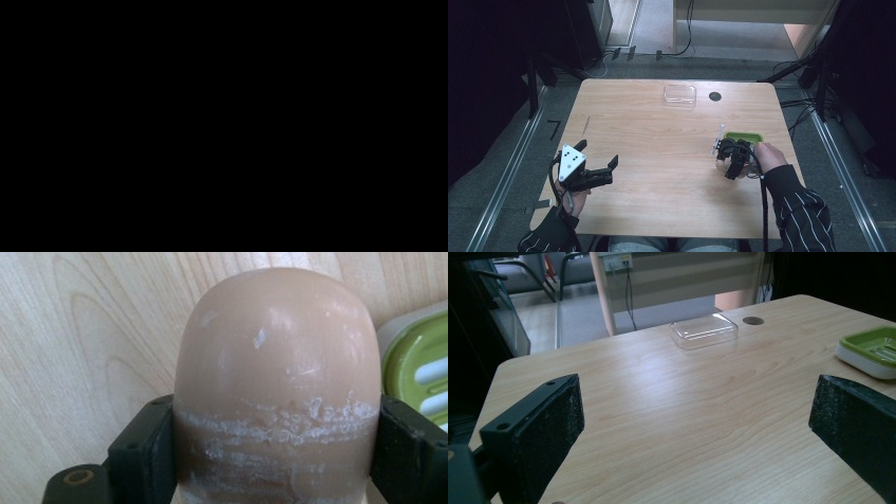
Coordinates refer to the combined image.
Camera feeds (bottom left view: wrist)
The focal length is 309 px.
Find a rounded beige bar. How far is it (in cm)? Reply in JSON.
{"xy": [274, 412], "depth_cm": 7.3}
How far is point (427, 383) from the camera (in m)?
0.15
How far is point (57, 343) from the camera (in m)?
0.14
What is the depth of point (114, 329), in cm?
13.6
